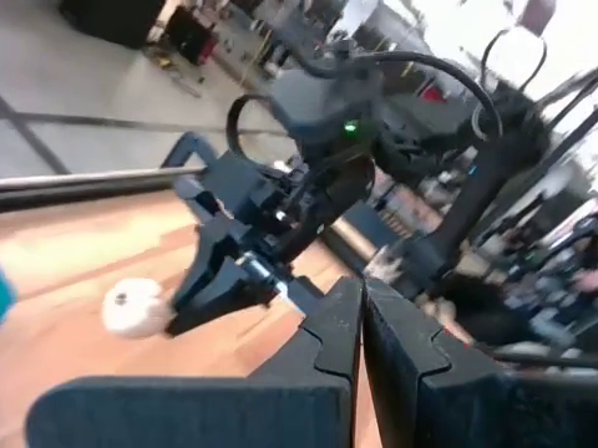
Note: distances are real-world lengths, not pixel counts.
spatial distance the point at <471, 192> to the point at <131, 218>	46 centimeters
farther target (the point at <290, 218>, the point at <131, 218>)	The point at <131, 218>
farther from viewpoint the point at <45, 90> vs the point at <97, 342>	The point at <45, 90>
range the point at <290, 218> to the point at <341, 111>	8 centimeters
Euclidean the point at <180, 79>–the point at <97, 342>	386 centimeters
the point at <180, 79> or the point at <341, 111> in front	The point at <341, 111>
